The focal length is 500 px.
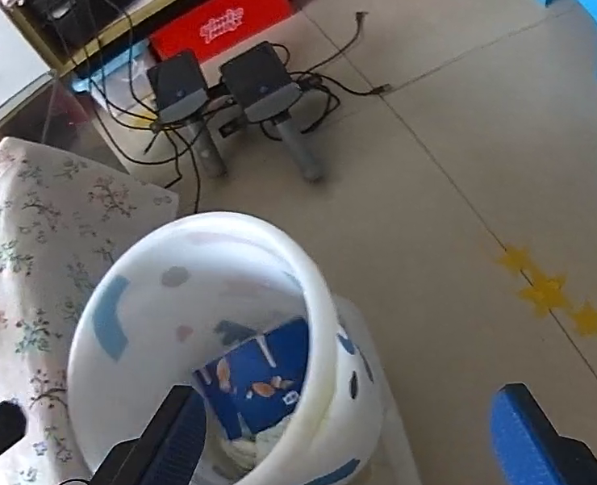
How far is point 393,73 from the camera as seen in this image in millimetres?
773

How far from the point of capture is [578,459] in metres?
0.075

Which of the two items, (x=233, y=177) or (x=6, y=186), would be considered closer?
(x=6, y=186)

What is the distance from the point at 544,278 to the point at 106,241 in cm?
48.7

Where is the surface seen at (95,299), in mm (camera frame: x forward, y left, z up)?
(322, 141, -38)

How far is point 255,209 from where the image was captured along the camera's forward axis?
72.3 cm

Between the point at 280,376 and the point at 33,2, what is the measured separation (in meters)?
0.735

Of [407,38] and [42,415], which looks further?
[407,38]

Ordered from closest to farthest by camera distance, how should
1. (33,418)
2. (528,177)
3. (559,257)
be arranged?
(33,418) → (559,257) → (528,177)

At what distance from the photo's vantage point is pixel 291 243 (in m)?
0.280

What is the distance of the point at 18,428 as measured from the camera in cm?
18.6

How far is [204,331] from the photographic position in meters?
0.406

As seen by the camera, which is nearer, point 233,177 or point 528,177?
point 528,177

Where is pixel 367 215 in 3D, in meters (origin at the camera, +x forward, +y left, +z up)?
(0.651, -0.090, 0.035)

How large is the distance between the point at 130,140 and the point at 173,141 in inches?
4.89

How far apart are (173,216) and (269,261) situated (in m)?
0.282

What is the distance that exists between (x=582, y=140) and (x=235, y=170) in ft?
1.712

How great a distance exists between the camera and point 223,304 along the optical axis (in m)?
0.397

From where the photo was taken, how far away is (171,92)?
75.6cm

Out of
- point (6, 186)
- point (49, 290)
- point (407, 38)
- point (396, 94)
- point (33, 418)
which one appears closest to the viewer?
point (33, 418)

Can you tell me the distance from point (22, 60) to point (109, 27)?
6.57 inches

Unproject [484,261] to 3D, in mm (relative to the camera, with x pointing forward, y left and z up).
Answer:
(563, -220, -22)

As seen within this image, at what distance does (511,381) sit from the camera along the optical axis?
19.03 inches
